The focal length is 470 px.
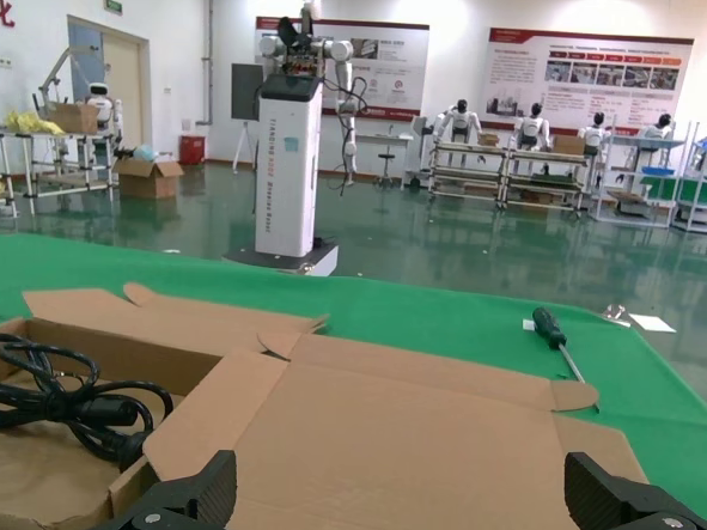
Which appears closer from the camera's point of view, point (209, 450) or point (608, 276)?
point (209, 450)

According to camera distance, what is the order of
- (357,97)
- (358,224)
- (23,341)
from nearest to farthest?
1. (23,341)
2. (357,97)
3. (358,224)

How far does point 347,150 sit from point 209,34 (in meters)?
5.015

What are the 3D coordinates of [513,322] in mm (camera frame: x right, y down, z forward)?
(243, 87, 702)

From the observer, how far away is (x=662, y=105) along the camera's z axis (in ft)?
18.397

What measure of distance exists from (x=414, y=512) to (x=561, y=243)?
464.3 cm

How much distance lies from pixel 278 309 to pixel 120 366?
0.839 feet

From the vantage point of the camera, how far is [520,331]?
2.202ft

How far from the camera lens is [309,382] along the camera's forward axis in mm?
396

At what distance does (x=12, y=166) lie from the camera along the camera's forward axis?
14.030 ft

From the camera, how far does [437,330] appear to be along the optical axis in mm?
658

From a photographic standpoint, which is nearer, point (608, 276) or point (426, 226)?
point (608, 276)

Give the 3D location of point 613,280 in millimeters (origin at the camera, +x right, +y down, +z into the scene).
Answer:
(1987, 119, 3517)

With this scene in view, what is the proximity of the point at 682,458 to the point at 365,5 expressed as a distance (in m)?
6.710

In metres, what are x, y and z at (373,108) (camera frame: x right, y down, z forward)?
(0.279, -2.122, 6.356)

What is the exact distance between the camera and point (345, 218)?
15.335ft

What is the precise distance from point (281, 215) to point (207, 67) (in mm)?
5212

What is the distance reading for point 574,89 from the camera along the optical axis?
5786 millimetres

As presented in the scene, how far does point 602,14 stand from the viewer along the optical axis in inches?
218.84

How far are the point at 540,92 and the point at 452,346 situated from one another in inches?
242.68

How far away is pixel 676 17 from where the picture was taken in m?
5.403

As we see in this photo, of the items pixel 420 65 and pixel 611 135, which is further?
pixel 420 65

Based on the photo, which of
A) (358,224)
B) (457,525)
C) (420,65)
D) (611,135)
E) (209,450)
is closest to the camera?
(457,525)
